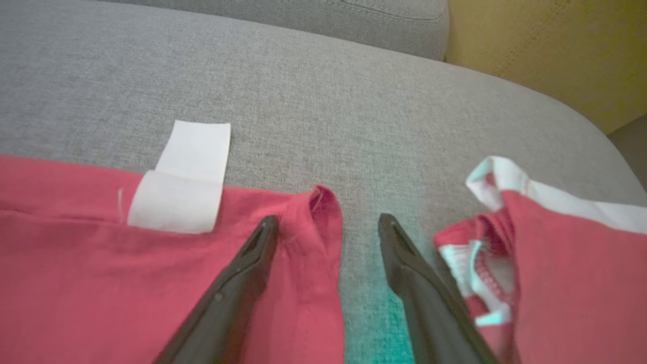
Which is nearer in depth, the white tag @ (187, 182) or the yellow backing @ (546, 51)?
A. the yellow backing
B. the white tag
B. the white tag
How wide should I open the fingers to get around the white tag @ (187, 182)?
A. 2.9 cm
B. 1.8 cm
A. 2.9 cm
